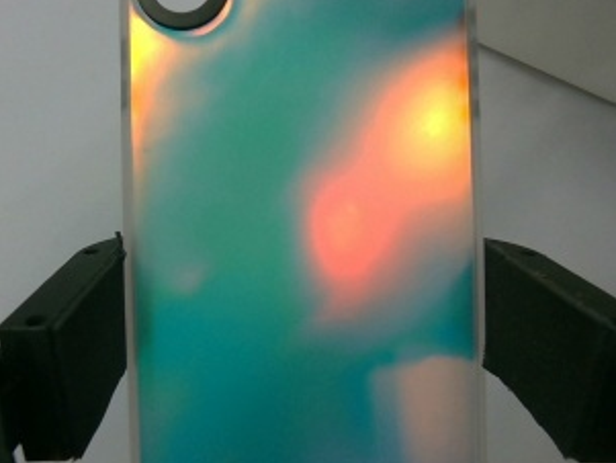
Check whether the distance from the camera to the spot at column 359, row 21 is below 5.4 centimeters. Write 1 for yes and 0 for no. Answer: 0
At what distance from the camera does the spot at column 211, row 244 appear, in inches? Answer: The depth is 3.0 inches.
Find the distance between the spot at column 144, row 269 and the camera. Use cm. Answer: I'd say 7.6 centimeters.
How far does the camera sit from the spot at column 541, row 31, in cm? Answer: Approximately 23.3 centimeters.
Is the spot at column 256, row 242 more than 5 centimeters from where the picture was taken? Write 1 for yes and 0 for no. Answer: 1
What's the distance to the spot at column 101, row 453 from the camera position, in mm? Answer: I'd estimate 152 millimeters.
